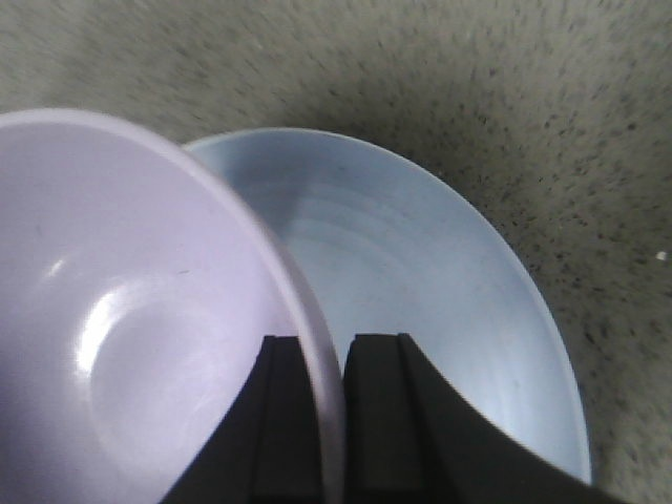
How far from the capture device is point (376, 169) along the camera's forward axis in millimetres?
194

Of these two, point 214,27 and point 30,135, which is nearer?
point 30,135

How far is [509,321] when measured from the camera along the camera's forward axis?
0.593ft

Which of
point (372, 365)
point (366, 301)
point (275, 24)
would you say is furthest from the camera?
point (275, 24)

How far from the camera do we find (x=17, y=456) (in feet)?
0.501

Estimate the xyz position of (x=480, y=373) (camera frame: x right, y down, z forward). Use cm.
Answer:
(5.2, 4.9, 18.7)

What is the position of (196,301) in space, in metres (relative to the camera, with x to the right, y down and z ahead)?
(-0.041, 0.020, 0.155)

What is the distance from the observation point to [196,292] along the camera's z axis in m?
0.154

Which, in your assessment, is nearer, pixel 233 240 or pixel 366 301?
pixel 233 240

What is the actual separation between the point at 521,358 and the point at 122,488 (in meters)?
0.132

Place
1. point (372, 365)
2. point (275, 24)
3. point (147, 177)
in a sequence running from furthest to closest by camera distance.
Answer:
point (275, 24)
point (147, 177)
point (372, 365)

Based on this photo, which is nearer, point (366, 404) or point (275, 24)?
point (366, 404)

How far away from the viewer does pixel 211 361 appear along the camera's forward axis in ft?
0.505

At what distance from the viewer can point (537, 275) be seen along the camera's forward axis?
0.200 meters

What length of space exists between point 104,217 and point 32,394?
60 millimetres

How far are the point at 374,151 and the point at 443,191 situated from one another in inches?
1.17

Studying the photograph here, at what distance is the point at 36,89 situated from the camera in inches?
11.47

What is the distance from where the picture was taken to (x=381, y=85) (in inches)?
9.25

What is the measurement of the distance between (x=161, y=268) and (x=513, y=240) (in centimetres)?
13.2

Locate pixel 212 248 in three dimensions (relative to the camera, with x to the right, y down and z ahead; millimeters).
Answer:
(-33, 3, 142)

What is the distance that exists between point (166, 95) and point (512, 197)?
0.175 m

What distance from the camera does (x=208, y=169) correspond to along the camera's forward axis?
0.361 feet

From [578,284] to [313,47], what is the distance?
15.7 centimetres
